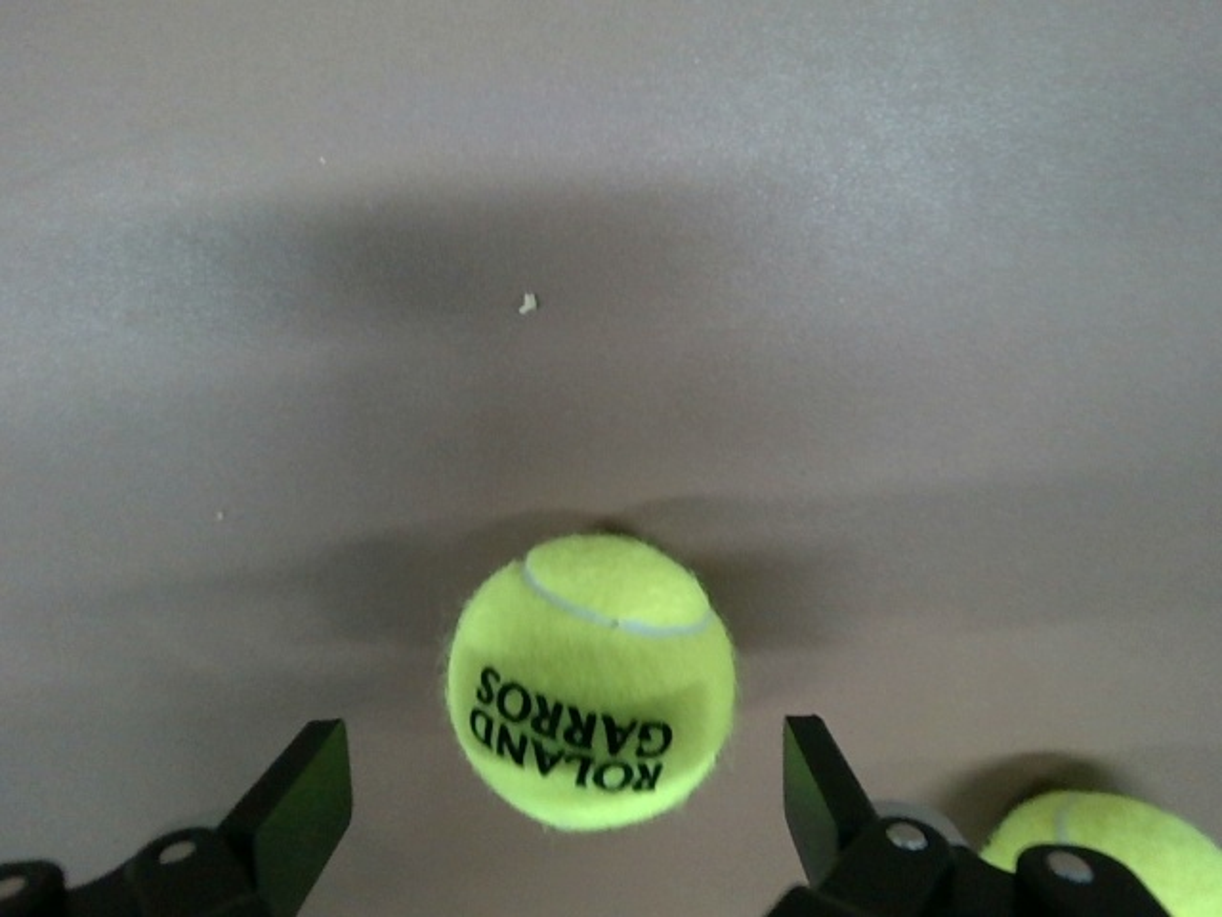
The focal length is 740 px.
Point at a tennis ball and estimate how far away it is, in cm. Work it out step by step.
Pixel: (594, 681)
Edge pixels: (518, 561), (666, 811)
Apparent span = √((666 - 518)² + (811 - 561)²) = 291 px
Actual span ≈ 6.4 cm
Distance = focal length × actual span / apparent span = 740 × 6.4 / 291 = 16.3 cm
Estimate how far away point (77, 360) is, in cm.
19.7
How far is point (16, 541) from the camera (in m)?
0.215
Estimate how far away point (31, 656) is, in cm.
22.7
